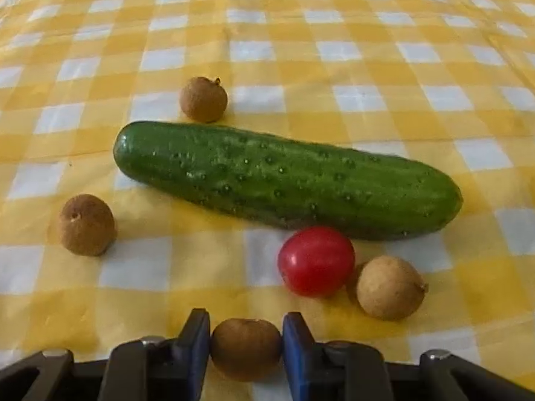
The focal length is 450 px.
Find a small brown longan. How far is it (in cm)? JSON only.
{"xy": [246, 349], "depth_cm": 12.2}
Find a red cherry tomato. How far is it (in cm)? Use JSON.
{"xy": [314, 260], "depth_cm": 17.1}
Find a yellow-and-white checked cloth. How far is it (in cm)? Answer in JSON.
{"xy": [314, 32], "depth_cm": 31.9}
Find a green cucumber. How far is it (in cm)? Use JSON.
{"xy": [284, 187], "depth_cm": 18.1}
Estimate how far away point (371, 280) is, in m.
0.164
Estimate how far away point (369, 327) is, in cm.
17.2
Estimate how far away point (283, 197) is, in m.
0.182
